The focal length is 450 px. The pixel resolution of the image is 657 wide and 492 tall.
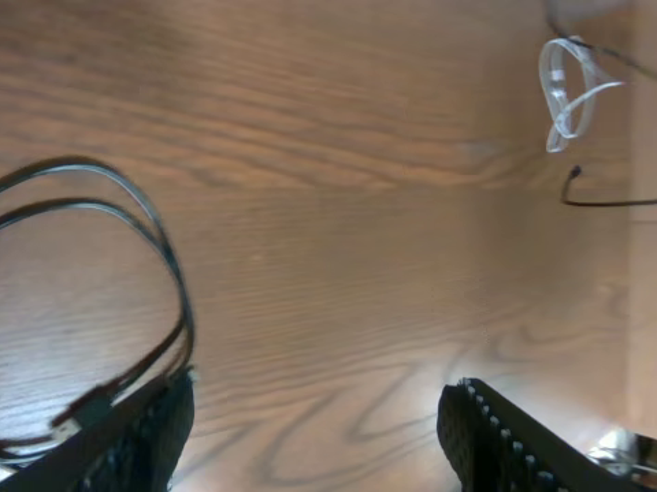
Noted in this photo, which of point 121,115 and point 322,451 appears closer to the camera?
point 121,115

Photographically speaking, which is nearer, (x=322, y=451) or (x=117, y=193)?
(x=117, y=193)

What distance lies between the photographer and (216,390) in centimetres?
32.1

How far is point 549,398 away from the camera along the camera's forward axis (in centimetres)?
65.9

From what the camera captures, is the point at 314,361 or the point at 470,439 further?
the point at 314,361

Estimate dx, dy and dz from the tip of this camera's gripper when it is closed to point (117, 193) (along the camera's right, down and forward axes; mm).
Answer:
(-128, -67, 176)

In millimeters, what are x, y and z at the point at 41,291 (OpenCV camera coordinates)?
(-164, 26, 248)

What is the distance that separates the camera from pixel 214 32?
0.308m

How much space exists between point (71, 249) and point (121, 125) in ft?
0.268

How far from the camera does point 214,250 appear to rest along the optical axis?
314 millimetres

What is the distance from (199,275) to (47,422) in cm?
12.4

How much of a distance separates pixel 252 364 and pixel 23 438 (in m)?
0.149

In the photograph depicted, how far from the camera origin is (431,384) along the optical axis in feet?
1.573

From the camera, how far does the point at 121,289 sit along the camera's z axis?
0.904ft

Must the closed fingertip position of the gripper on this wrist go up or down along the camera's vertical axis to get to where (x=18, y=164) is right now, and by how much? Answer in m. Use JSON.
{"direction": "up", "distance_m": 0.079}

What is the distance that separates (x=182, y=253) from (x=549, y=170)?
53.8 cm

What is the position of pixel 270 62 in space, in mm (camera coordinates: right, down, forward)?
(-44, -140, 337)

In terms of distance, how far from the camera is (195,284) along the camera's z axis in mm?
306

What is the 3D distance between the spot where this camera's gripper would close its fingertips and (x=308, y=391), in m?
0.292

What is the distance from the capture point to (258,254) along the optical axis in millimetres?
338

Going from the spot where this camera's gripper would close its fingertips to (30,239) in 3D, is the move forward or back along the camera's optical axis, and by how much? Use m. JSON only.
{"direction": "forward", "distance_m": 0.148}

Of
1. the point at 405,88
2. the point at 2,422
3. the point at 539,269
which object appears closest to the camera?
the point at 2,422

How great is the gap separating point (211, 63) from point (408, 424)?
383 mm

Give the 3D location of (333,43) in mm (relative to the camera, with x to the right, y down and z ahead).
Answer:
(4, -172, 375)

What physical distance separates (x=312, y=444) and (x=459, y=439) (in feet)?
1.030

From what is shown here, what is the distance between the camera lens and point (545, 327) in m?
0.640

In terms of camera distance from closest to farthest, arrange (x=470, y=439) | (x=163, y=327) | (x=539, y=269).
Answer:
(x=470, y=439)
(x=163, y=327)
(x=539, y=269)
